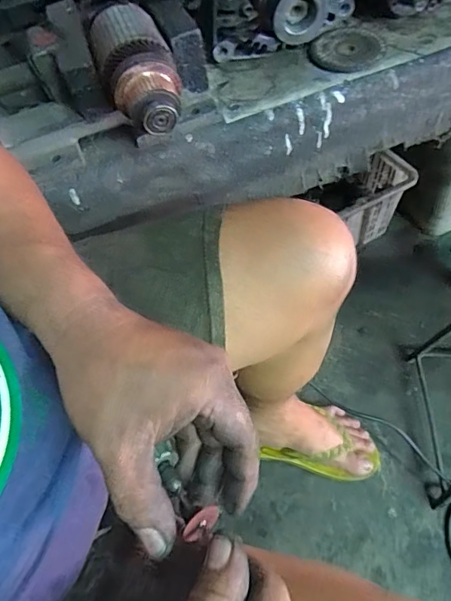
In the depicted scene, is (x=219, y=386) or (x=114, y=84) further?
(x=114, y=84)

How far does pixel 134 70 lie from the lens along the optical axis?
38.9 cm

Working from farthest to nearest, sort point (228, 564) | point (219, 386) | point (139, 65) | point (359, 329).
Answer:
point (359, 329), point (139, 65), point (219, 386), point (228, 564)

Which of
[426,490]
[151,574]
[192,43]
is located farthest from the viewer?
[426,490]

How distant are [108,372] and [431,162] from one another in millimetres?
827

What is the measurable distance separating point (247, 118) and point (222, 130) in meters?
0.03

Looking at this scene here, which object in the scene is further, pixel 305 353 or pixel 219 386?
pixel 305 353

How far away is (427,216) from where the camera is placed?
100.4 centimetres

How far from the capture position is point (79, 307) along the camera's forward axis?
283mm

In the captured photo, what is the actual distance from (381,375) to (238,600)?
0.73 m

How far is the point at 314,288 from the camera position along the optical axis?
0.38m

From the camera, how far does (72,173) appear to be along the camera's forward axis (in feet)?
1.54

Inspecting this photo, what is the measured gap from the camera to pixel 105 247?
0.44 m

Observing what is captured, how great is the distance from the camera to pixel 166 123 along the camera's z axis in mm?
393

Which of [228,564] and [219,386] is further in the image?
[219,386]

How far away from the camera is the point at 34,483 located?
0.29 meters

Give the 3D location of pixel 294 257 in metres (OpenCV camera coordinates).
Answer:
(0.058, -0.038, 0.374)

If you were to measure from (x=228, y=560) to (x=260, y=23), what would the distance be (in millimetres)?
506

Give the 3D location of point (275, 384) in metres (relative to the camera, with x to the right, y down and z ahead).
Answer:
(0.058, 0.091, 0.525)

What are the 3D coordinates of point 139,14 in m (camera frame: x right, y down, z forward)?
(-0.087, -0.292, 0.434)

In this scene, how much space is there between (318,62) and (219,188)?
0.20m

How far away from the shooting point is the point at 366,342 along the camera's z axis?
94.0cm

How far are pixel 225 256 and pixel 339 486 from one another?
1.947 ft
